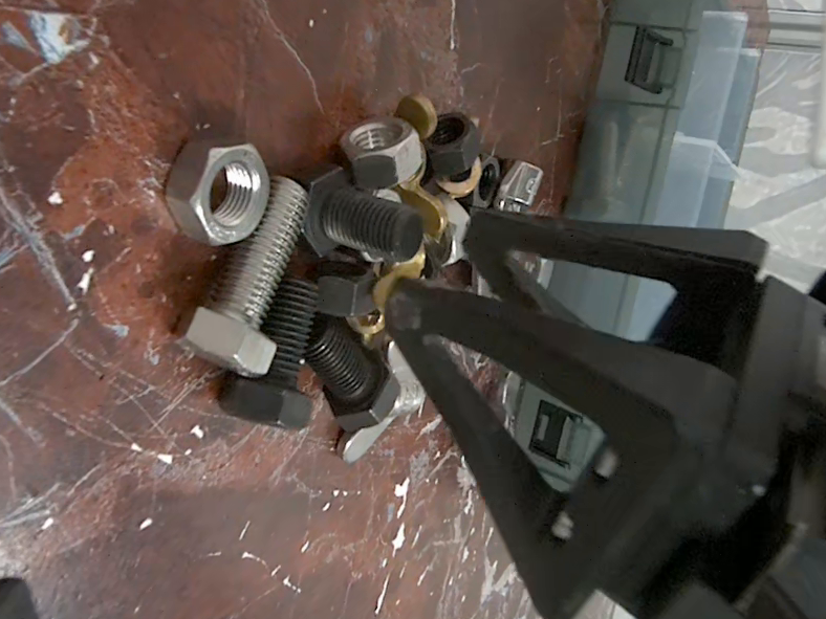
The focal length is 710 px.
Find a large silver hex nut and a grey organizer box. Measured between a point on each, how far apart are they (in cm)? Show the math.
Large silver hex nut: at (216, 186), depth ≈ 18.7 cm
Grey organizer box: at (677, 73), depth ≈ 36.2 cm
Gap in the image plane ≈ 20.2 cm
Depth gap = 36.2 - 18.7 = 17.5 cm
Distance = √(gap in the image plane² + depth gap²) = √(20.2² + 17.5²) = 26.7 cm
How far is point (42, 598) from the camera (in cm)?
17.2
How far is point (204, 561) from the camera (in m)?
0.216
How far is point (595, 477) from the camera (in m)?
0.149
